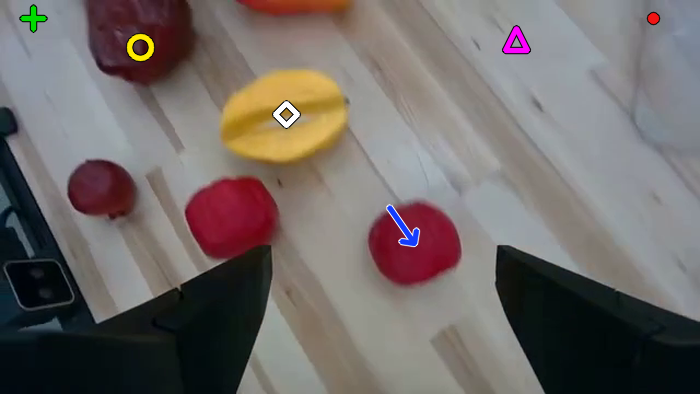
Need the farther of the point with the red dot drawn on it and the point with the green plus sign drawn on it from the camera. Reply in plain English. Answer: Between the point with the red dot drawn on it and the point with the green plus sign drawn on it, the one lying at greater depth is the point with the green plus sign drawn on it.
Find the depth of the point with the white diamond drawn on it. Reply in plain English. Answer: The point with the white diamond drawn on it lies at roughly 26.9 centimetres from the camera.
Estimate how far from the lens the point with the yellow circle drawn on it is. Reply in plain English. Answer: In camera coordinates, the point with the yellow circle drawn on it has a depth of 28.2 centimetres.
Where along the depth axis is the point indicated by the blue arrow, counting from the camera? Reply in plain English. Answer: Relative to the camera, the point indicated by the blue arrow sits at a depth of 23.7 centimetres.
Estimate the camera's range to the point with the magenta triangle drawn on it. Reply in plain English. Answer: Measured from the camera, the point with the magenta triangle drawn on it is 31.5 centimetres away.
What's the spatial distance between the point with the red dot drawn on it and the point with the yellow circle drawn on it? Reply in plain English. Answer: As the crow flies, the point with the red dot drawn on it to the point with the yellow circle drawn on it is 43.7 centimetres.
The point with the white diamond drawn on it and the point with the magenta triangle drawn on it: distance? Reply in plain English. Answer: The 3D distance between the point with the white diamond drawn on it and the point with the magenta triangle drawn on it comes to 21.7 centimetres.
